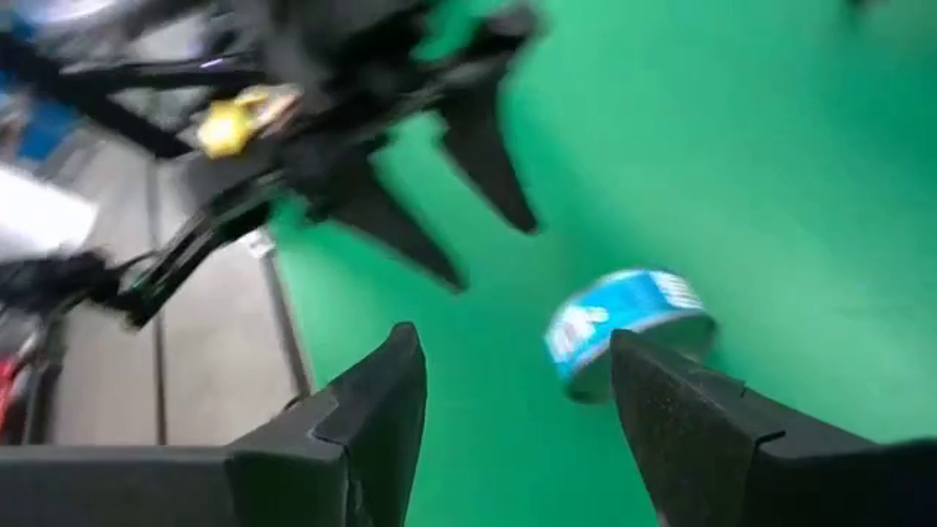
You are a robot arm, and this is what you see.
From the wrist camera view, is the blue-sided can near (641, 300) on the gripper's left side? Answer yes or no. no
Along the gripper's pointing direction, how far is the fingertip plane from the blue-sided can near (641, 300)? Something like 11 centimeters.
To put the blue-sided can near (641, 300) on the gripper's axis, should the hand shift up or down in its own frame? Move the gripper down.
